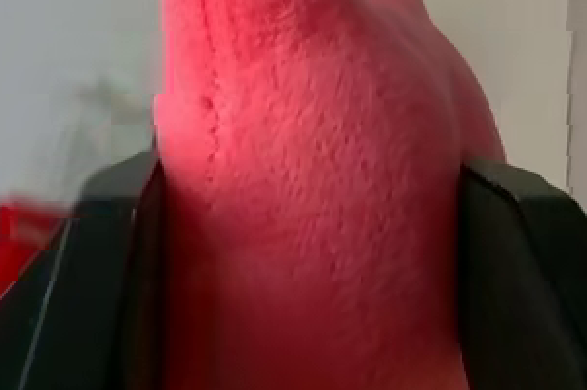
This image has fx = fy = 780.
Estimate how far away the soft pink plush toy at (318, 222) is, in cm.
8.7
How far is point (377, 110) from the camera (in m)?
0.081
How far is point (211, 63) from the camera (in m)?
0.085
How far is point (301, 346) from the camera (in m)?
0.081
